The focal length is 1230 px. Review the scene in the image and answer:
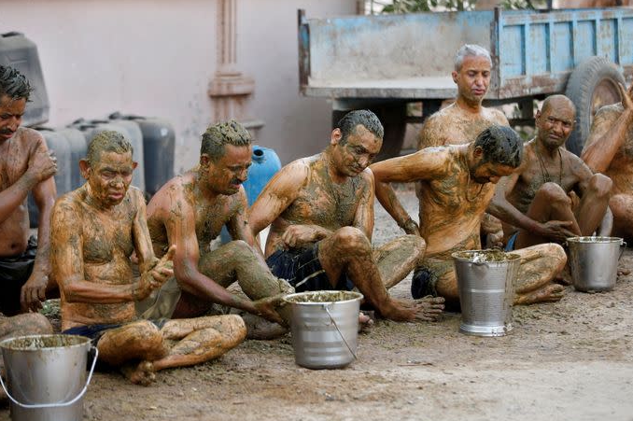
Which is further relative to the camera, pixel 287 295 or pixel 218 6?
pixel 218 6

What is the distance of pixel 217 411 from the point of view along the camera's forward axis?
565cm

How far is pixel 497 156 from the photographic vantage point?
7.41 meters

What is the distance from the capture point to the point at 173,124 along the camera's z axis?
13520mm

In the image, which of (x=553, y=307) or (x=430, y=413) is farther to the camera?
(x=553, y=307)

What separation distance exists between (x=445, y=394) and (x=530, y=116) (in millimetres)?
8080

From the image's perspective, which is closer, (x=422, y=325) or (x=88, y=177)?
(x=88, y=177)

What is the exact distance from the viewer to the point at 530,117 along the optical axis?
13561 millimetres

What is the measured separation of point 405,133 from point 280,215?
24.0ft

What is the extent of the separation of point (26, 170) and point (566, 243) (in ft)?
12.3

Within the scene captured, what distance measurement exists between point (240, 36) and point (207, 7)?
0.54 m

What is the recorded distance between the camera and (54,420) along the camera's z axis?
5242 millimetres

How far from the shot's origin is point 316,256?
7.27 meters

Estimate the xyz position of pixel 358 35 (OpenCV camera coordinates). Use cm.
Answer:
(46, -193, 1358)

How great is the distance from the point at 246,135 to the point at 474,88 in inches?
114

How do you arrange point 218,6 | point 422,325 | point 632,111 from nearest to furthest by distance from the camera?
1. point 422,325
2. point 632,111
3. point 218,6

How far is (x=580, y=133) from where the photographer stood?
13164 millimetres

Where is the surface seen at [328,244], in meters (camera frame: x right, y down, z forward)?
(0.07, 0.19, 7.11)

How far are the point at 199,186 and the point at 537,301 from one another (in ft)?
8.18

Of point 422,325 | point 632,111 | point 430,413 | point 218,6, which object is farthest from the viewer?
point 218,6

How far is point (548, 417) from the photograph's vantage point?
5.53 meters

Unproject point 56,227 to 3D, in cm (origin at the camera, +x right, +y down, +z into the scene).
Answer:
(-131, 8, 618)

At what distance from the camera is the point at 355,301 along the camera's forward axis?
624 cm
